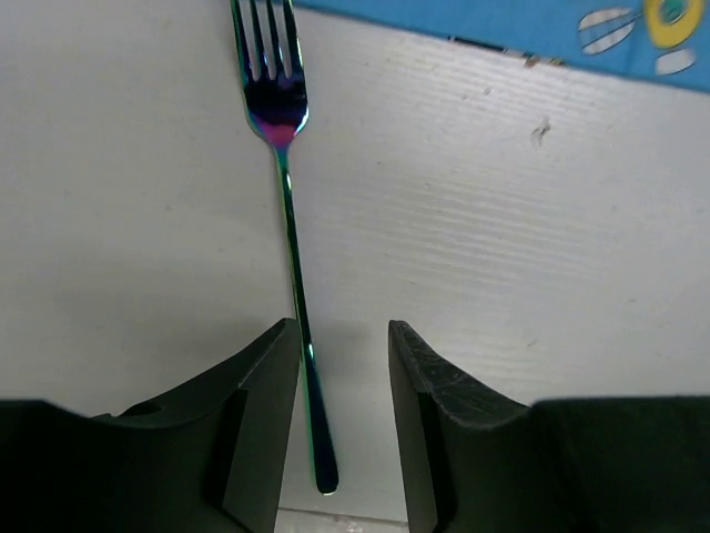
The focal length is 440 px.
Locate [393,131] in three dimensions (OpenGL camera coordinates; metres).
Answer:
(0.014, 0.055, -0.171)

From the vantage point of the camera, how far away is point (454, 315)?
0.615 ft

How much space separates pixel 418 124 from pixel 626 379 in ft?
0.49

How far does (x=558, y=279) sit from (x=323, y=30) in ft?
0.46

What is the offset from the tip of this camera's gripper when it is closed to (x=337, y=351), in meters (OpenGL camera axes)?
(-0.003, -0.017, -0.037)

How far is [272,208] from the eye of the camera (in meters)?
0.17

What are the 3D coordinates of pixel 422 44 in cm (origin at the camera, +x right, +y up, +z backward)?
(2.4, 8.7, -16.5)

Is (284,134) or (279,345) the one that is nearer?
(279,345)

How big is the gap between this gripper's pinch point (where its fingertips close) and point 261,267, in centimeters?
4.7

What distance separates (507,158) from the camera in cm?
17.6

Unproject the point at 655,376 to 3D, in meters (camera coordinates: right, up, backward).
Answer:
(0.138, -0.048, -0.200)

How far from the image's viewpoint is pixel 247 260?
17.6 cm

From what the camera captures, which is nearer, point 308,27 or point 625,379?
point 308,27

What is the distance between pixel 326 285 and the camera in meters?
0.18

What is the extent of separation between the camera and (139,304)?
17.6 cm

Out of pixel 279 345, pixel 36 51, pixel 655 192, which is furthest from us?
pixel 655 192

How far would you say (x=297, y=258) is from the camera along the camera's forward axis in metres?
0.18

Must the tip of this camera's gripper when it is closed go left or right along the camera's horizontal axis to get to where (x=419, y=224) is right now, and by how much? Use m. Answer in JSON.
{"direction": "right", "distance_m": 0.031}

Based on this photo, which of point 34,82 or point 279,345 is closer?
point 279,345

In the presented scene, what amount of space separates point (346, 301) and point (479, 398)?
4.35 inches

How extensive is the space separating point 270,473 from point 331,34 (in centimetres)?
15.0

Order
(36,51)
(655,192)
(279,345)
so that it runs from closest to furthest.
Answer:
(279,345)
(36,51)
(655,192)

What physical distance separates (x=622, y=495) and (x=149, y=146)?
17.9 cm

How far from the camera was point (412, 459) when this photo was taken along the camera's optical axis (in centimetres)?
8.8

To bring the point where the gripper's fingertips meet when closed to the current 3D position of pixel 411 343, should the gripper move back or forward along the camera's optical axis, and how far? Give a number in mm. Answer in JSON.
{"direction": "back", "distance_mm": 39}

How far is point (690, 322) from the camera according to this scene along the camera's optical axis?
0.20m
